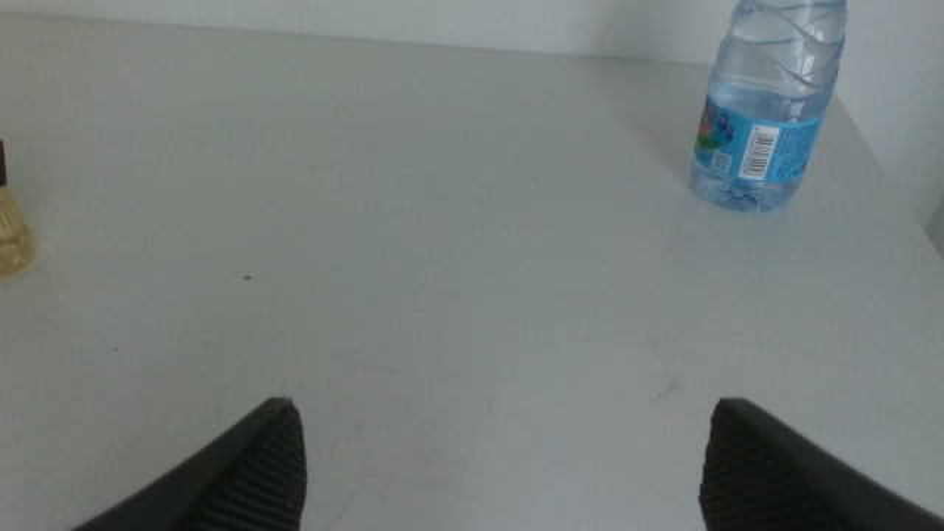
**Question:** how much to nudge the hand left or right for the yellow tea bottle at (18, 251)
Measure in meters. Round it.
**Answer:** 0.25 m left.

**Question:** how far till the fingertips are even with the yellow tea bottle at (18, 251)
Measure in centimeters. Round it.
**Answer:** About 23 cm.

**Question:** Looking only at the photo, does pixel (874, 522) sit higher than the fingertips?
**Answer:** No.

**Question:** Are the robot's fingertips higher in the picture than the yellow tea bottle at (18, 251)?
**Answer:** No.

